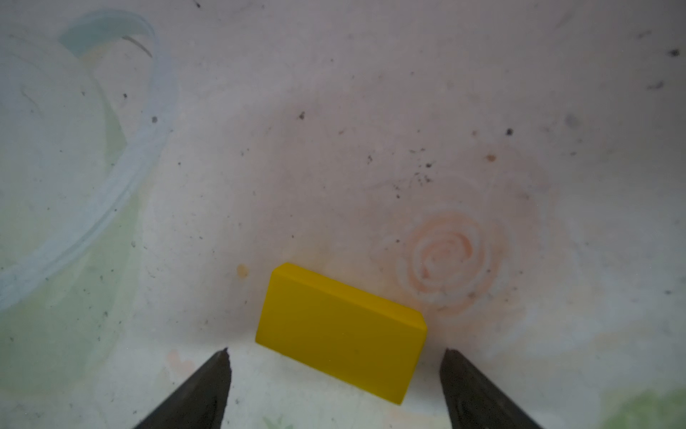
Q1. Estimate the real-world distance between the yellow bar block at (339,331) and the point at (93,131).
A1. roughly 15 centimetres

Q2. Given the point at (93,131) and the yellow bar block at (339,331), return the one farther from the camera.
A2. the point at (93,131)

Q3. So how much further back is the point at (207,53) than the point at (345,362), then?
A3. roughly 2 centimetres

